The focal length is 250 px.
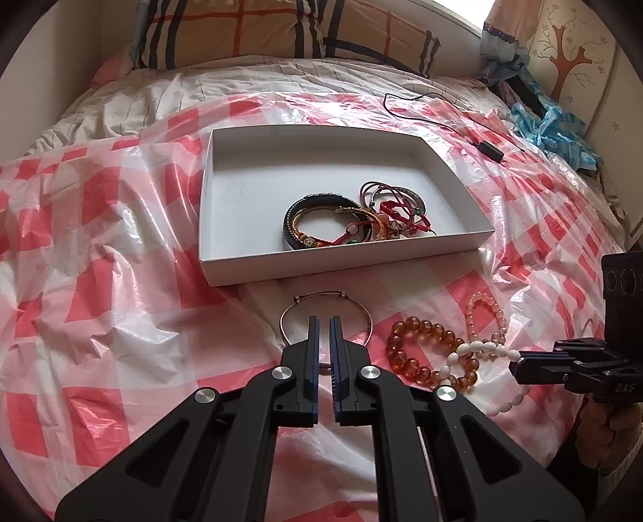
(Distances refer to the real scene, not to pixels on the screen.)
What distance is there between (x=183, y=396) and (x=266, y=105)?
0.444 m

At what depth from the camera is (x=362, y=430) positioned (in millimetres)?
113

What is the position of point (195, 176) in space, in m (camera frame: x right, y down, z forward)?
(-0.137, -0.095, 0.237)

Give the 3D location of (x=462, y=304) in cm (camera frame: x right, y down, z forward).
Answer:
(12.8, 3.9, 19.4)

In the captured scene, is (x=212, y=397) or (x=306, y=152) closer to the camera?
(x=212, y=397)

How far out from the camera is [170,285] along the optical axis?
0.528ft

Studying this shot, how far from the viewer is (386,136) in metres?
0.297

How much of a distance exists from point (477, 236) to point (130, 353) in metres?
0.315

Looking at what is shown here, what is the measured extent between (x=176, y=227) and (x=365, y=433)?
0.690 feet

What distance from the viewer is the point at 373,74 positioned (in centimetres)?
61.5

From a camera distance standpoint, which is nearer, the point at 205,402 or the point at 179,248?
the point at 205,402

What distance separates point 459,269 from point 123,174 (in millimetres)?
351

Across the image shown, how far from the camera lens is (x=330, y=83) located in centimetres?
53.4

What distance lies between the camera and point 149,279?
0.510 ft

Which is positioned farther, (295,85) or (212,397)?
(295,85)

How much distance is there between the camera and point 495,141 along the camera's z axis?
52.4 cm

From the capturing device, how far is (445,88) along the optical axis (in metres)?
0.652
